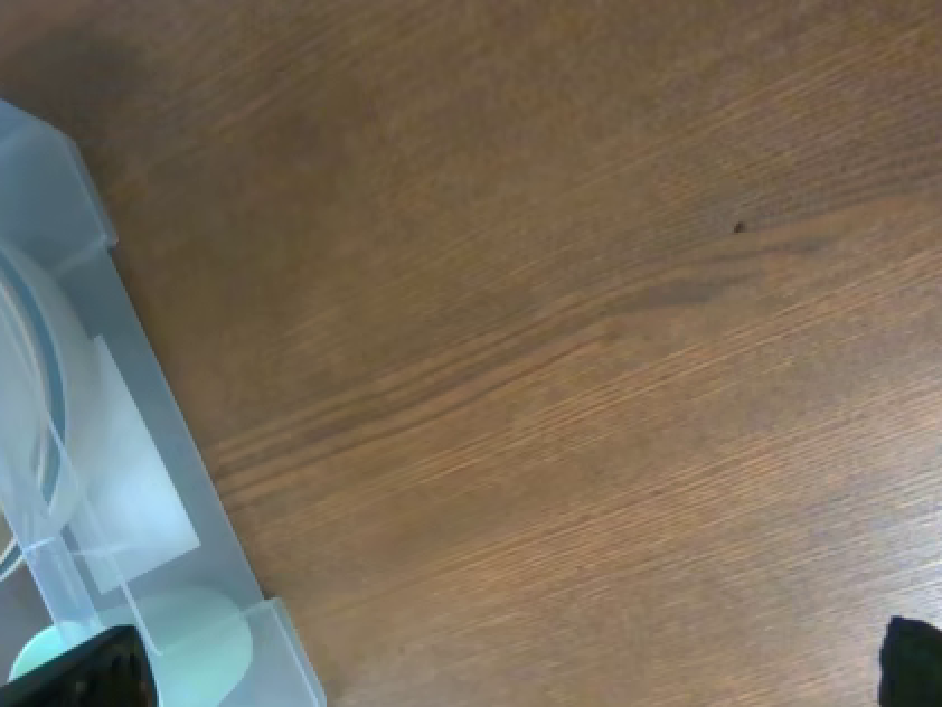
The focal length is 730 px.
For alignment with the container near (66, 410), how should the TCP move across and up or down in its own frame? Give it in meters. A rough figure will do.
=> 0.20m to the left, 0.07m down.
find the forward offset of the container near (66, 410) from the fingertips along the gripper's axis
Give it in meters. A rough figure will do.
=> 0.23m.
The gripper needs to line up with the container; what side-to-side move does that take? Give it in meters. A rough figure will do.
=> 0.20m to the left.
